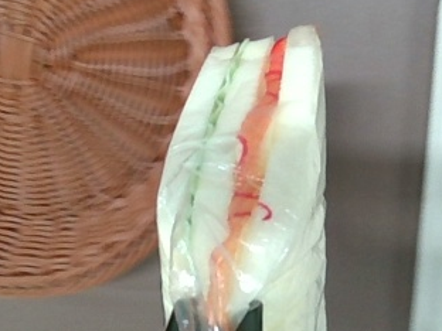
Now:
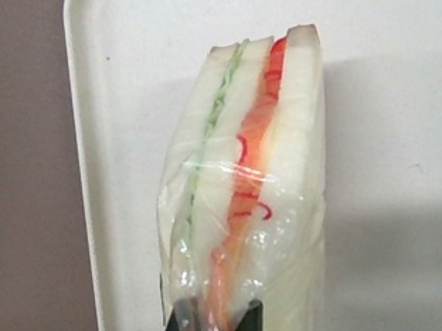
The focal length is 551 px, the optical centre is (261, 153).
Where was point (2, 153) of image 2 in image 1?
[351, 109]
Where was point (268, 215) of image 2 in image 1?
moved
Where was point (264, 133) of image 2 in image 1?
moved
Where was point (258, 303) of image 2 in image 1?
moved
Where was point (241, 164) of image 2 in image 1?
moved
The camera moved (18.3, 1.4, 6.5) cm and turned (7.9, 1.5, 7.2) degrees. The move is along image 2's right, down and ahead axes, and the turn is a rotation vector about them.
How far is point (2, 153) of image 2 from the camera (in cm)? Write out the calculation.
Match in image 1: (351, 109)
Lens distortion: small
Corrected for the turn = (351, 109) rotated by (-7.9, -1.5, -7.2) degrees = (335, 175)
Disparity in x = 335 − 2 = 333 px
Pixels from centre = 335 − 261 = 74 px
Depth = (focal length × move right − pixels from centre × move ahead) ÷ disparity = (551 × 18.3 − 74 × 6.5) ÷ 333 = (10083.3 − 481) ÷ 333 = 9602.3 ÷ 333 = 28.8 cm
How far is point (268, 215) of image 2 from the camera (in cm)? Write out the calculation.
Match in image 1: it moved, so can't triangulate
Estimated depth ≈ 15.0 cm
